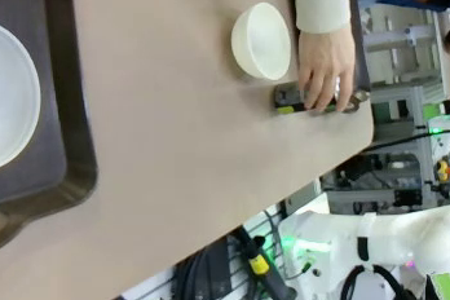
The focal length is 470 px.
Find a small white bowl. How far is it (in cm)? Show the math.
Location: (261, 47)
Endpoints: (261, 3), (261, 78)
Apparent size = 78 − 3 = 75 px
Real size ≈ 10.7 cm
Distance = focal length × real size ÷ apparent size = 470 × 10.7 ÷ 75 = 67.1 cm
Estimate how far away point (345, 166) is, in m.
2.873
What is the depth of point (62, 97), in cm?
41.6
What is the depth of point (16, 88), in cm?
35.2
